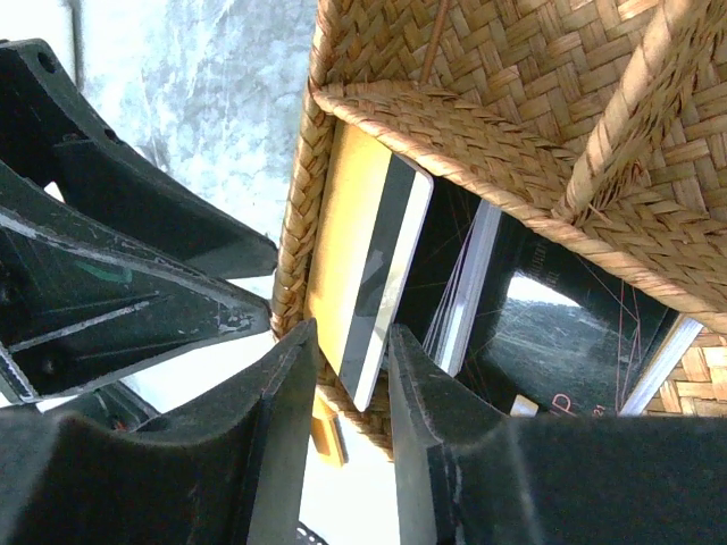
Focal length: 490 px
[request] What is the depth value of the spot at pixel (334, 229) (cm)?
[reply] 16.4 cm.
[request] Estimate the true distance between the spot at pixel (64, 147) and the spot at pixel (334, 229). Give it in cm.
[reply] 10.3 cm.
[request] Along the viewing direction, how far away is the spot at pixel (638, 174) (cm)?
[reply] 13.8 cm.
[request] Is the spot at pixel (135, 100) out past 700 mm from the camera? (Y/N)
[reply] N.
